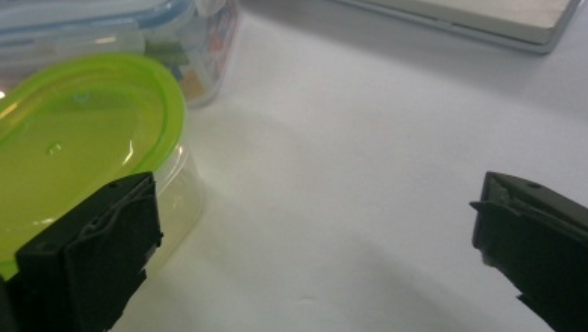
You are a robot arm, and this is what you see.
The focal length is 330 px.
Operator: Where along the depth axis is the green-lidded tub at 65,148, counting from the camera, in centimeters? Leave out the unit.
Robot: 15.2
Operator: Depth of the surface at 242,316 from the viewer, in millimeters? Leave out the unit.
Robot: 136
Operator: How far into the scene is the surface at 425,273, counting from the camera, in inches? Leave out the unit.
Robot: 5.2
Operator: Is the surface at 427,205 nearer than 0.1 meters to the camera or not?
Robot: No.
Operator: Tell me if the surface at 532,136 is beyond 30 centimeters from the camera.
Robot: No.
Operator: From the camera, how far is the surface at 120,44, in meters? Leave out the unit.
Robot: 0.164
